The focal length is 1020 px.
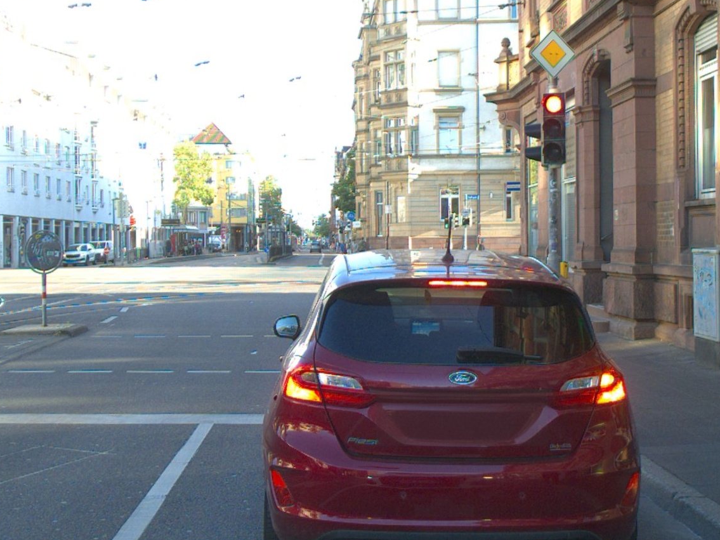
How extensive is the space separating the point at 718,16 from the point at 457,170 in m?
50.2

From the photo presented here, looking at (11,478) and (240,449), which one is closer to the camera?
(11,478)

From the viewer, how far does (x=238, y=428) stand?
8.61 meters

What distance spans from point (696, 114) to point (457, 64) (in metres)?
50.0

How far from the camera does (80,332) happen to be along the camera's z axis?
16.8m

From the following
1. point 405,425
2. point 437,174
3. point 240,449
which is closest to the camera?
point 405,425

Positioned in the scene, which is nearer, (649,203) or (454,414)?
(454,414)

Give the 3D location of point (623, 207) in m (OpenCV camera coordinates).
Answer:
(3.93, -0.88, 15.09)

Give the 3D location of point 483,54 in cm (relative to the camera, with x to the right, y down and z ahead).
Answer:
(749, -1252, 6193)

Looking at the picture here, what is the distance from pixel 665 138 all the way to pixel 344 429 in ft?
36.1

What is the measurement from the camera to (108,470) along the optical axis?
6.95 metres

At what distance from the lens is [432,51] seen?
204ft

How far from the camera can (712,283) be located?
11416 mm

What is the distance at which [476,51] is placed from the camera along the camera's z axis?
61.9 meters

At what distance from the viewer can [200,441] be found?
7.98 m

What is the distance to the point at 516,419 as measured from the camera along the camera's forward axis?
415 cm

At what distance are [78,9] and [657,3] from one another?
34.5ft

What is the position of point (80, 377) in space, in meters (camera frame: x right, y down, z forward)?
(-3.13, 1.15, 11.63)

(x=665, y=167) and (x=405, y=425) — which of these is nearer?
(x=405, y=425)

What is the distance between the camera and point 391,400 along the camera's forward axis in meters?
4.18

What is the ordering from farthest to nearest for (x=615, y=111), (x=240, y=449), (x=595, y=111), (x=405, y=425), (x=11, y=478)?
(x=595, y=111) > (x=615, y=111) > (x=240, y=449) > (x=11, y=478) > (x=405, y=425)

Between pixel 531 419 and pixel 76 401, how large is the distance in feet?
22.0

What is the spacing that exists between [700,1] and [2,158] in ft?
210
